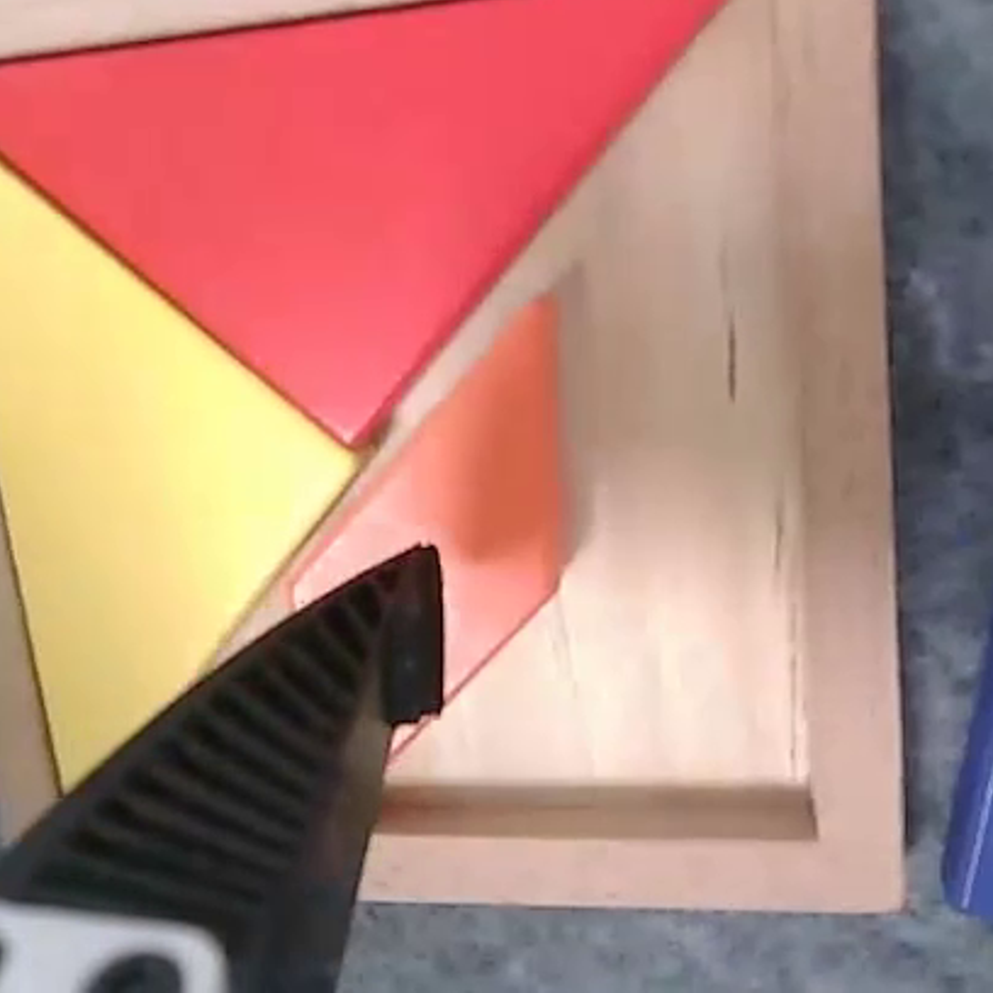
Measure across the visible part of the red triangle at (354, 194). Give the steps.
Actual size ~ 4.9 cm
Opposite edges: (329, 18), (386, 420)
Size in pixels = sqrt((386 - 329)**2 + (420 - 18)**2) = 406 px
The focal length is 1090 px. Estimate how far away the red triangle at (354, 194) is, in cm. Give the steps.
Depth = focal length * actual size / size in pixels = 1090 * 4.9 / 406 = 13.2 cm
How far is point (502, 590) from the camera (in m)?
0.142
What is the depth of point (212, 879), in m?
0.081
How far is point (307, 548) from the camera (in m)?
0.146
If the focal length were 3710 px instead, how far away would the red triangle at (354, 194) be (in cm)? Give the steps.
Depth = focal length * actual size / size in pixels = 3710 * 4.9 / 406 = 44.8 cm
